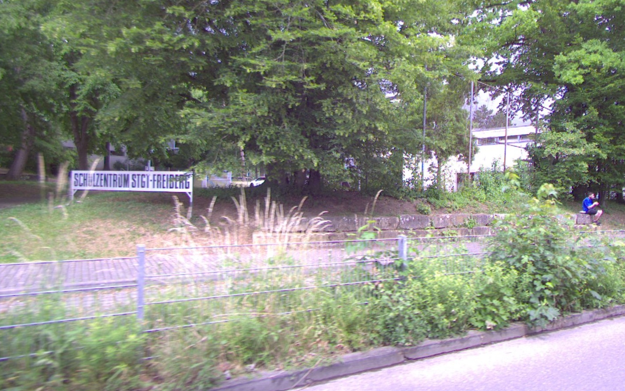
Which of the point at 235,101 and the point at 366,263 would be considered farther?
the point at 235,101

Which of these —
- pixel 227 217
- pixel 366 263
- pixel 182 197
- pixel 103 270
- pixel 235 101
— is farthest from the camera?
pixel 182 197

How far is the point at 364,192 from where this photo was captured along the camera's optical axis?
559 inches

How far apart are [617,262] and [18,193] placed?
18022 millimetres

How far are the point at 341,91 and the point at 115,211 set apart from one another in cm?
641

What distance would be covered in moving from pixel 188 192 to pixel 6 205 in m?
5.36

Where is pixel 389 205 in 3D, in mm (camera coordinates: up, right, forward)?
(-301, 2328, 13139)

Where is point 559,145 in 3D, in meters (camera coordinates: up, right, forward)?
(1.87, 9.60, 16.36)

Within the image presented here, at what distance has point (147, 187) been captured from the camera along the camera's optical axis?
465 inches

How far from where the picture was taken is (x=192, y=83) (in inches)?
525

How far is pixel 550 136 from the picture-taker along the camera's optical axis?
55.6 ft

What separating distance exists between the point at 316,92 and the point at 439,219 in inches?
202

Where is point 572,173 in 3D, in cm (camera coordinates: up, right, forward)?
(82, 1040, 1679)

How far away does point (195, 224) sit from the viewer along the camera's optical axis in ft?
35.6

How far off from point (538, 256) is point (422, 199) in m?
8.21

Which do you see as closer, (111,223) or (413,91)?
(413,91)

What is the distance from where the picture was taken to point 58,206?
481 inches

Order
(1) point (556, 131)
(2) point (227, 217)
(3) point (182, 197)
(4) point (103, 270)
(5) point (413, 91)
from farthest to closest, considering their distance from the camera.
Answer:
(1) point (556, 131), (3) point (182, 197), (2) point (227, 217), (5) point (413, 91), (4) point (103, 270)

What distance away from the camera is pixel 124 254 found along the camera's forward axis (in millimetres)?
8913

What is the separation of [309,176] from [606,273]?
435 inches

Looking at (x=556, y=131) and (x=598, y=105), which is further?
(x=598, y=105)

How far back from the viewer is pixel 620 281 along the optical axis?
611 cm

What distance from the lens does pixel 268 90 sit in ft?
36.8
